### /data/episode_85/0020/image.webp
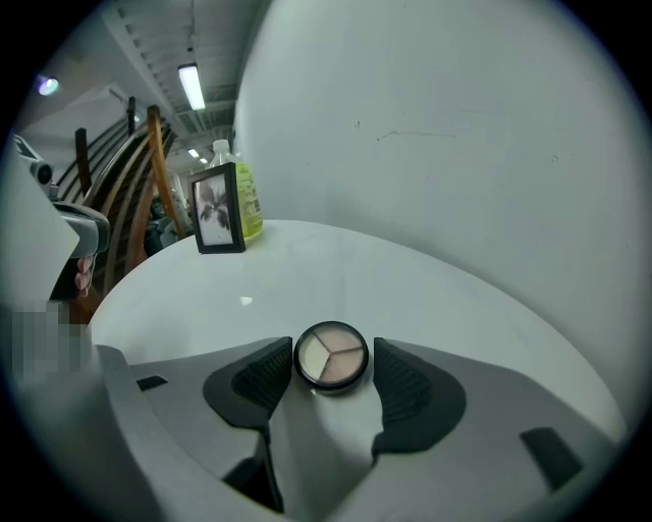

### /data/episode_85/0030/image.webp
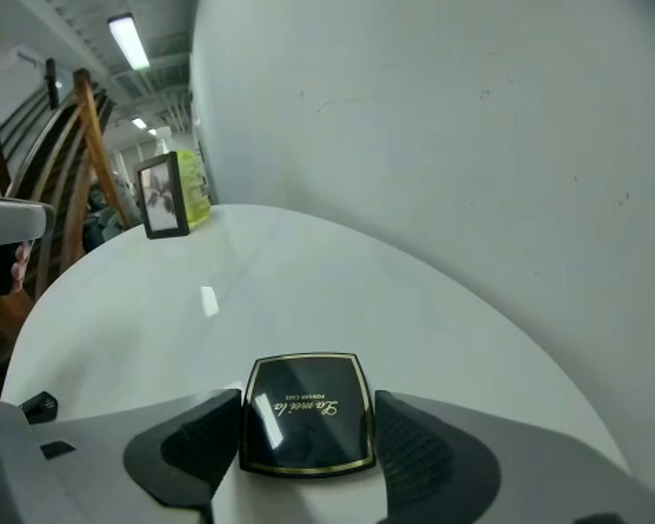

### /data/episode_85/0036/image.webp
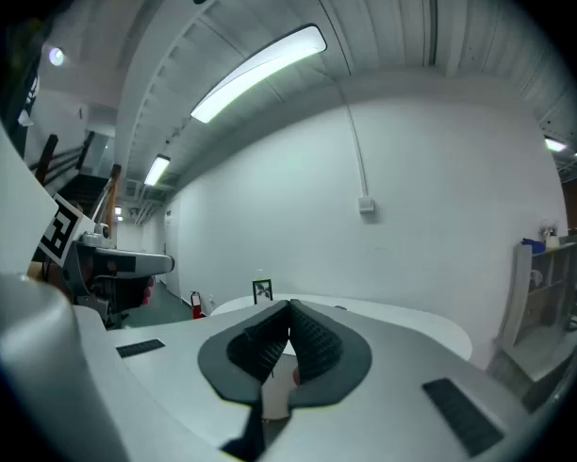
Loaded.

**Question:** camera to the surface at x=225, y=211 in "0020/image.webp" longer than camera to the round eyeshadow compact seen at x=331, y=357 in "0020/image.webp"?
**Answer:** Yes

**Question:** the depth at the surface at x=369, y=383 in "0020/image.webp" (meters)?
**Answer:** 0.089 meters

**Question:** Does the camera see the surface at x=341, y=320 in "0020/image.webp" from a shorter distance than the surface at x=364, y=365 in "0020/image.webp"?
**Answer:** No

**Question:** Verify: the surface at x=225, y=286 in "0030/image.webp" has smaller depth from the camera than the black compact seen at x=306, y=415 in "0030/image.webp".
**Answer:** No

